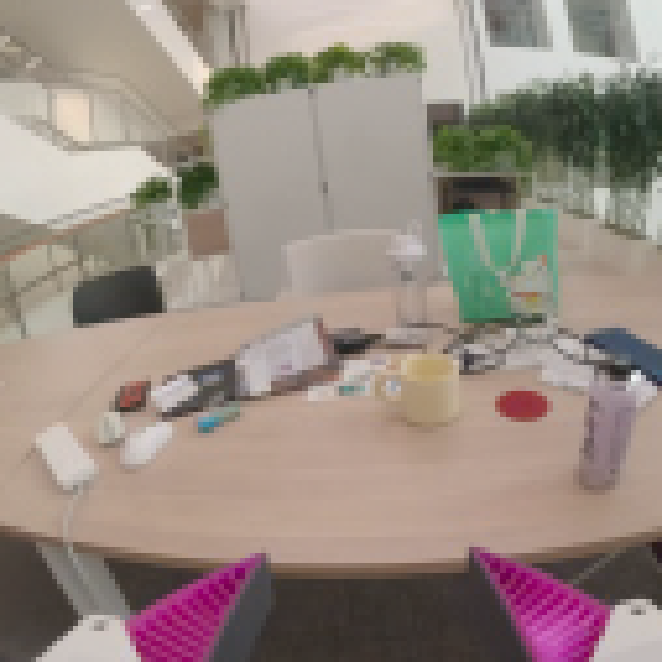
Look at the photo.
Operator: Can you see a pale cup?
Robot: Yes.
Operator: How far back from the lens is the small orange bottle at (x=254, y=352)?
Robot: Can't see any small orange bottle.
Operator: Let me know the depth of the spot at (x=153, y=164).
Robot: 5.831 m.
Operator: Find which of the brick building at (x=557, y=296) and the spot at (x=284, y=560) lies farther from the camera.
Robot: Not visible.
